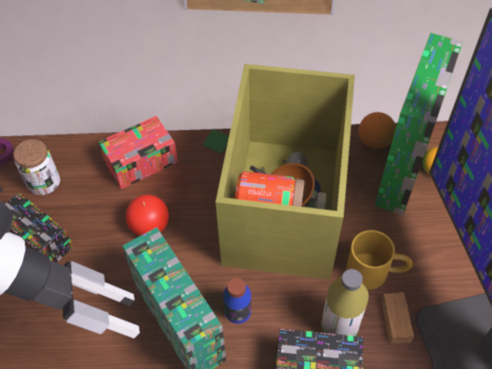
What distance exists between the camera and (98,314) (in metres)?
0.909

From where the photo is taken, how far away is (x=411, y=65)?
243.7 centimetres

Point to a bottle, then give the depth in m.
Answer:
[237,301], 1.116 m

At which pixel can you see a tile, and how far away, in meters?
[216, 141], 1.401 meters

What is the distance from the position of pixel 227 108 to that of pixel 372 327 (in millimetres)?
1299

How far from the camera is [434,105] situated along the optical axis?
3.561 feet

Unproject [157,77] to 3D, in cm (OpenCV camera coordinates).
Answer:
(-31.5, -38.4, 242.2)

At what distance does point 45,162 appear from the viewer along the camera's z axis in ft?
4.174

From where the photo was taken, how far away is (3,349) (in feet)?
3.810

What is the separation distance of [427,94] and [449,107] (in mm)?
1300

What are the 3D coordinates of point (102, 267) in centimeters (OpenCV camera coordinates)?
(-26.4, 15.4, 124.6)

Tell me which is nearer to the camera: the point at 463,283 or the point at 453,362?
the point at 453,362

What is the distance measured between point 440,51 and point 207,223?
52.5cm

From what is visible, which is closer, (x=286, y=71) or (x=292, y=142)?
(x=286, y=71)

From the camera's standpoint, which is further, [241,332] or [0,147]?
[0,147]

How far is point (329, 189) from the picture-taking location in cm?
133.2

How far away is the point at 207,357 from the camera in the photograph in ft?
3.543

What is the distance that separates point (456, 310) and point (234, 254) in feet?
1.312

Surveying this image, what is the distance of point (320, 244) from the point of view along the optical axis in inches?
44.19
